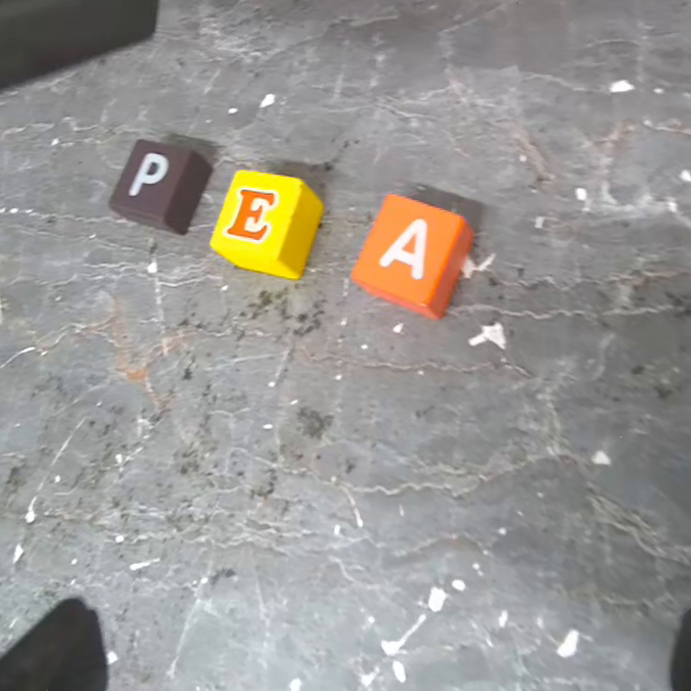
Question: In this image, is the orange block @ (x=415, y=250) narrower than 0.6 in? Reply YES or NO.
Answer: NO

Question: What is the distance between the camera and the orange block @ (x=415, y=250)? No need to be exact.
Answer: 8 in

